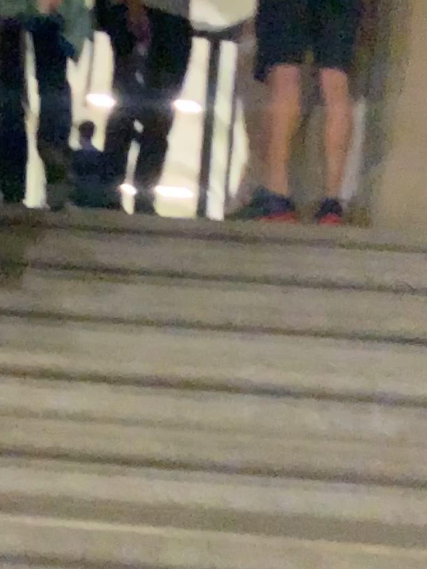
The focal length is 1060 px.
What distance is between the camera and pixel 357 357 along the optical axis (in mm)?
2855

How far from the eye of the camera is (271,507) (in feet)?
7.31

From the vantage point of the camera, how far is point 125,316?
9.87ft

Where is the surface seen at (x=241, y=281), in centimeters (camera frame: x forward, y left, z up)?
(328, -8, 1)

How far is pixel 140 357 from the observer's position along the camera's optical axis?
109 inches

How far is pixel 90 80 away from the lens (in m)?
3.88

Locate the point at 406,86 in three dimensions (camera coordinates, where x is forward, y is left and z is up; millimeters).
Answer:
(4095, -718, 737)

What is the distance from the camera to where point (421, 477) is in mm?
2395

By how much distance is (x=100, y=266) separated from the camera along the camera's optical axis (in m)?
3.35

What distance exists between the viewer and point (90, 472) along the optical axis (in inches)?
88.7

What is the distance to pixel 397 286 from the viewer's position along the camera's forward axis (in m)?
3.31

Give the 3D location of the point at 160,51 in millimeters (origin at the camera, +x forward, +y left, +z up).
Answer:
(4348, 215, 939)
